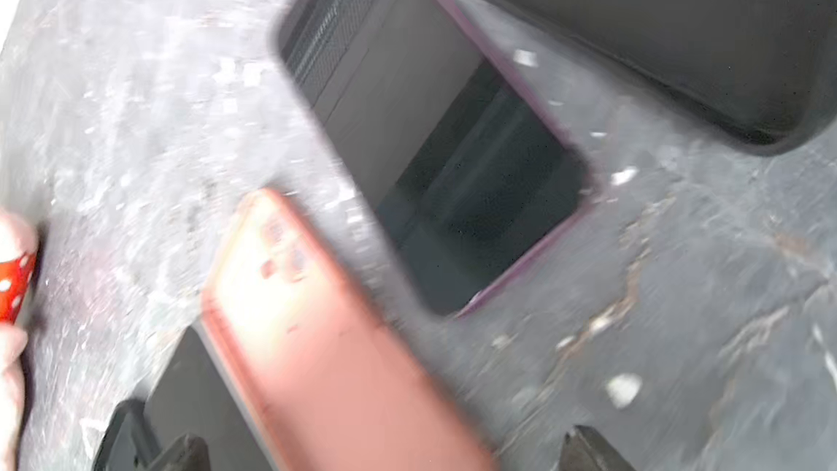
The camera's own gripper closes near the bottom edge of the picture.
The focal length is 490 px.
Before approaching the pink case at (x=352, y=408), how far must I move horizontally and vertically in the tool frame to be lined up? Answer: To line the gripper up with the pink case at (x=352, y=408) in its own frame, it should move 1.2 cm left and 6.8 cm down.
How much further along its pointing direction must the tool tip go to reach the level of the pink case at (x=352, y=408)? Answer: Ignoring sideways offset, the pink case at (x=352, y=408) is ahead of the fingertips along the approach axis by 7.1 cm.
